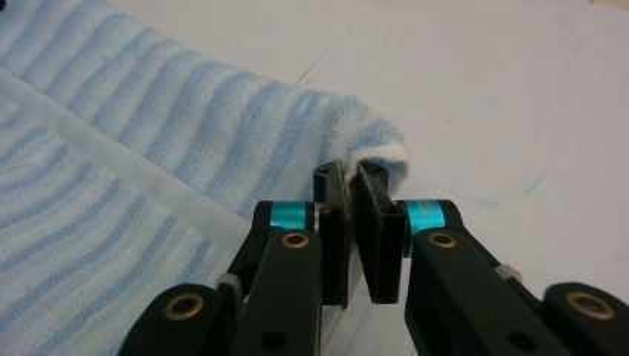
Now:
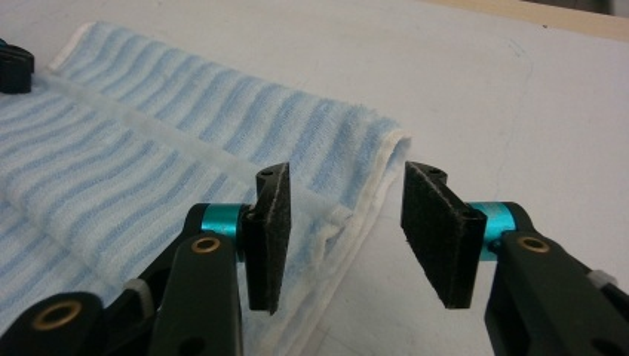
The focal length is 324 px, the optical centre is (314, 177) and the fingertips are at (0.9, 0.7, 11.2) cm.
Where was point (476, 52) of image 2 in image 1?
[520, 25]
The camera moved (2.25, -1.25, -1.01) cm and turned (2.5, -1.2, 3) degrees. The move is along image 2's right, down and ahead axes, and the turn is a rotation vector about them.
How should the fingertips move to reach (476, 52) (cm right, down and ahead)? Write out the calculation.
Same point in image 1: (520, 25)
Lens distortion: small
With the camera's turn undone = (520, 25) rotated by (-2.5, 1.2, -3) degrees = (518, 29)
Disparity in x = 518 − 476 = 42 px
Pixels from centre = 518 − 314 = 204 px
Depth = (focal length × move right − pixels from centre × move ahead) ÷ disparity = (324 × 2.25 − 204 × (-1.01)) ÷ 42 = (729 − (-206.04)) ÷ 42 = 935.04 ÷ 42 = 22.3 cm
Right of the camera ≈ 11.3 cm
Down from the camera ≈ -8.7 cm
From the fingertips = (right, down, depth) − fingertips = (11.3, -8.7, 22.3) − (0.9, 0.7, 11.2) = (10.4, -9.4, 11.1) cm
Would the fingertips close on that exact spot? no
